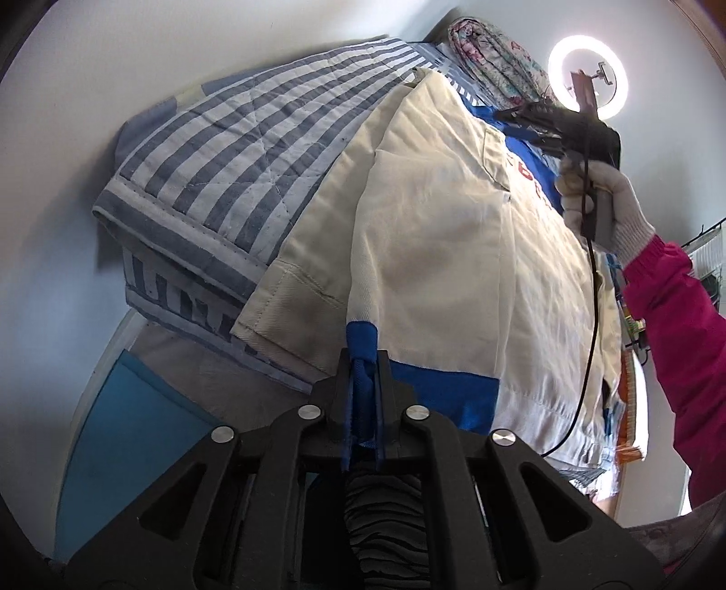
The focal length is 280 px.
Any idea how far the grey-and-white striped quilt at pixel 236,150 is from the spot at 234,185, in cm? A rough figure will do. Say it as you would aloud.
three centimetres
Distance between the spot at 478,65 and the spot at 199,412 please
(in cm) A rough figure will do. Say it as you would aloud.
one hundred sixty centimetres
Guess how far the grey-and-white striped quilt at pixel 236,150 is from the lens. (in cm) A rough figure will do. Say it as you would aloud.
sixteen centimetres
Of the spot at 251,320 and the spot at 199,412, which has the smaller depth?
the spot at 251,320
Identify the one closer to the camera: the spot at 478,65 or the spot at 234,185.
the spot at 234,185
Quick one: depth of the spot at 327,299, in cm? A rough figure will do. Say it as you would aloud.
sixteen centimetres
The spot at 384,498 and the spot at 251,320: distance, in cm? A rough figure will do. Say it as you would aloud.
thirty-five centimetres
